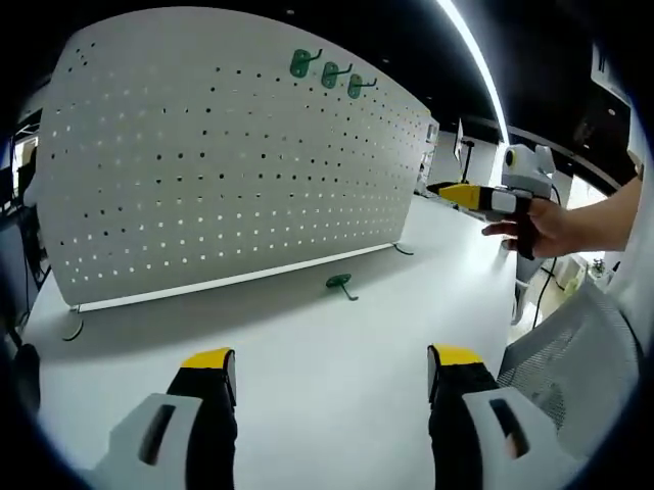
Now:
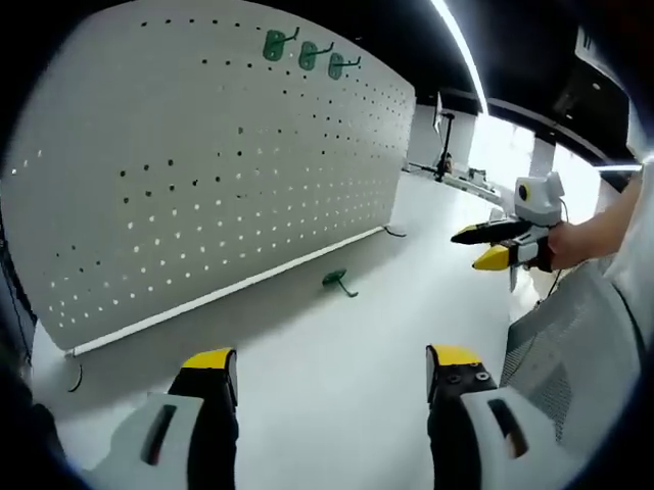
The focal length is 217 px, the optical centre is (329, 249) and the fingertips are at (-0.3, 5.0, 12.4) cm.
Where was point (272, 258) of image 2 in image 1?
[282, 256]
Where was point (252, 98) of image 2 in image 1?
[278, 109]
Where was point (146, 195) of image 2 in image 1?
[177, 180]
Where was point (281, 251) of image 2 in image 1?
[292, 251]
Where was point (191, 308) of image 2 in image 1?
[201, 290]
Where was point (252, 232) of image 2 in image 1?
[267, 229]
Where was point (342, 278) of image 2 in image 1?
[346, 284]
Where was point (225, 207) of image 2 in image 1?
[245, 202]
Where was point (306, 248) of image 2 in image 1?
[315, 252]
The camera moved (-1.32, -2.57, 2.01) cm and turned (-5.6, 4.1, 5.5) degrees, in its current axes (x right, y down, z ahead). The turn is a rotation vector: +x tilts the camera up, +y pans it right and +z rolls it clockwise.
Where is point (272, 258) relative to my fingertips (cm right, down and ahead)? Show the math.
In image 1: (282, 256)
Lens distortion: small
With the camera's turn undone = (282, 256) rotated by (5.6, -4.1, -5.5) degrees = (265, 240)
Shift in y = 240 - 258 = -18 px
Pixels from centre = 240 - 249 = -9 px
Depth = (focal length · move down - pixels from centre · move ahead) / shift = (217 · (-2.57) - (-9) · 2.01) / (-18) = (-557.69 - (-18.09)) / (-18) = -539.6 / (-18) = 30.0 cm
Right of the camera ≈ -8.1 cm
Down from the camera ≈ 1.3 cm
Offset = (right, down, depth) - fingertips = (-8.1, 1.3, 30.0) - (-0.3, 5.0, 12.4) = (-7.8, -3.7, 17.6) cm
Would closing now pinch that exact spot? no
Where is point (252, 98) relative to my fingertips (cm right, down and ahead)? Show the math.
In image 1: (278, 109)
Lens distortion: too large to triangulate
Depth by eye ≈ 18.1 cm
Right of the camera ≈ -8.3 cm
Down from the camera ≈ -16.3 cm
Offset = (right, down, depth) - fingertips = (-8.3, -16.3, 18.1) - (-0.3, 5.0, 12.4) = (-8.0, -21.3, 5.7) cm
Would closing now pinch that exact spot? no
